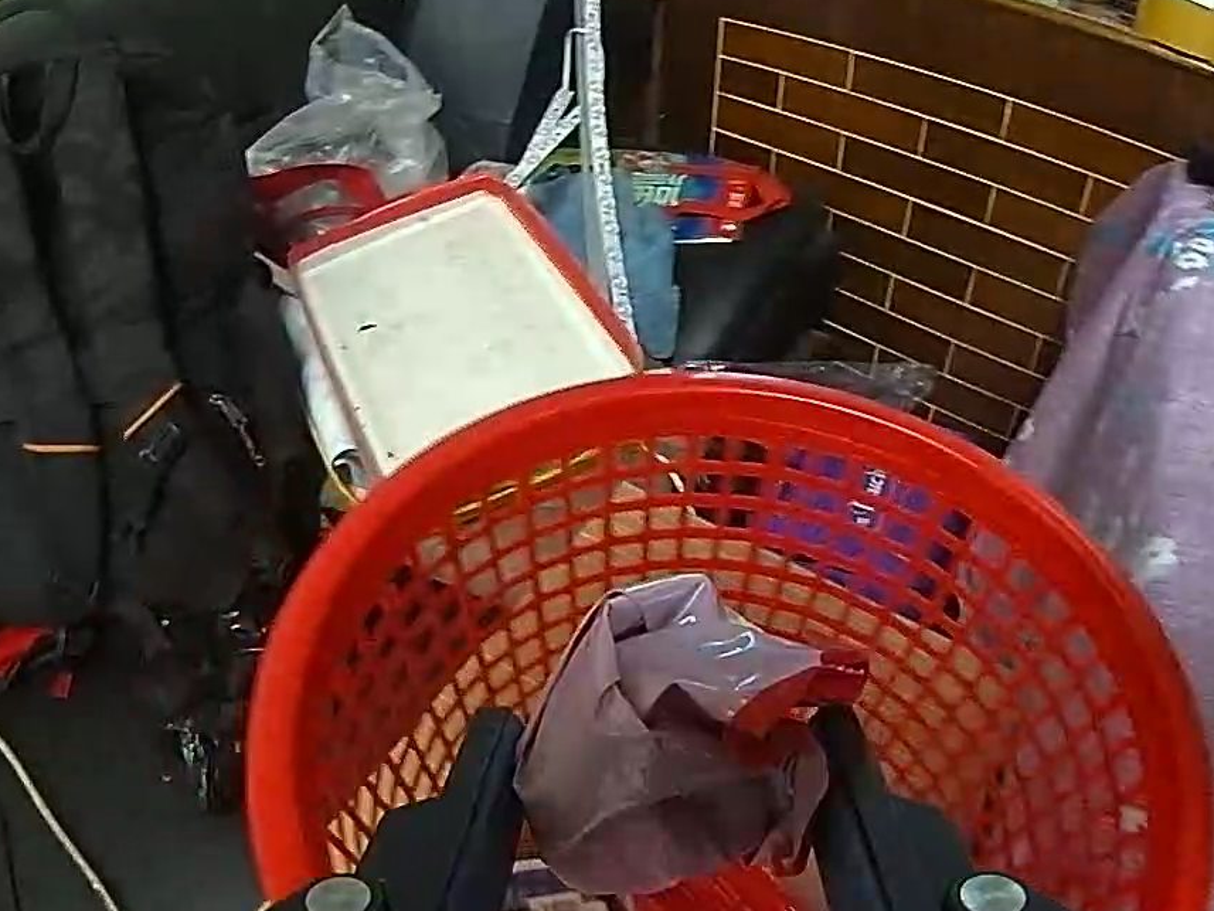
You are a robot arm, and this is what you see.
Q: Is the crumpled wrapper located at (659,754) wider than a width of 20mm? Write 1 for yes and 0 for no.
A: 1
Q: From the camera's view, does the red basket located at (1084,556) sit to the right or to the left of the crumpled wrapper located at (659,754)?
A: right
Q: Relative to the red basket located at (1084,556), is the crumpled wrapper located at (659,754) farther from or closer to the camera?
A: closer
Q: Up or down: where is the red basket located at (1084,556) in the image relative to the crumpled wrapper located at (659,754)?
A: up
